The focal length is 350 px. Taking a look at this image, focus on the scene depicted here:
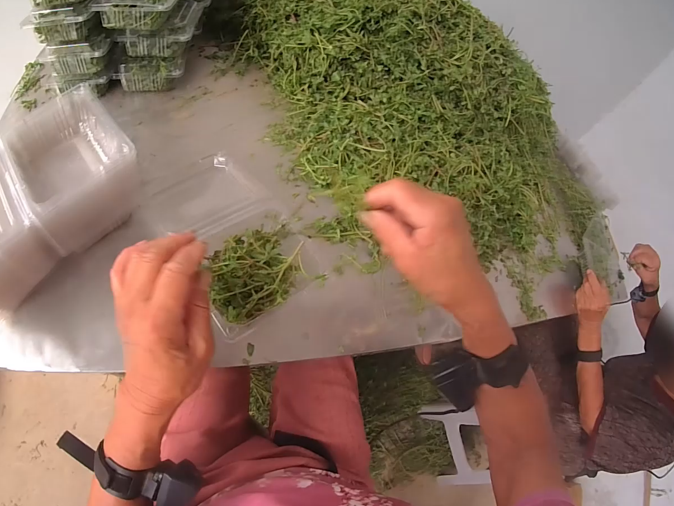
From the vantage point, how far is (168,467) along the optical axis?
22.6cm

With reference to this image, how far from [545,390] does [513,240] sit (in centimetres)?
45.8

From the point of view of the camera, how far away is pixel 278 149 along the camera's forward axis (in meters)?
0.478

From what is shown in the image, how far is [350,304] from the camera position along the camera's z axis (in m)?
0.403

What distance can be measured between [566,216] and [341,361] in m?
0.688

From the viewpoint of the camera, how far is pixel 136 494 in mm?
204

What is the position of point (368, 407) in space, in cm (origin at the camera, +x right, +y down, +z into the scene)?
(11.6, 51.1, 107.0)

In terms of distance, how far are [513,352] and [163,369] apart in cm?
28.5

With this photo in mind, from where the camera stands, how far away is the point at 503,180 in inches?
21.80

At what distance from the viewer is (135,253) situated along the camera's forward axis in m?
0.225

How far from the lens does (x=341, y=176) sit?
467mm

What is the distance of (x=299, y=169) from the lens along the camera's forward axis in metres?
0.472

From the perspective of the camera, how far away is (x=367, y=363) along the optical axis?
3.563ft

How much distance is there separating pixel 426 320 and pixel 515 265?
0.245 metres

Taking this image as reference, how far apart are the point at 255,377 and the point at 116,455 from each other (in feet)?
2.902

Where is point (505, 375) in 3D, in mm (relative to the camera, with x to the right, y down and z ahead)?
(154, 103, 266)

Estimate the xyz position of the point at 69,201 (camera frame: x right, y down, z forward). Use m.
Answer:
(-0.226, -0.052, 0.228)

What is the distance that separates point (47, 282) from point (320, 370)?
40.5 cm
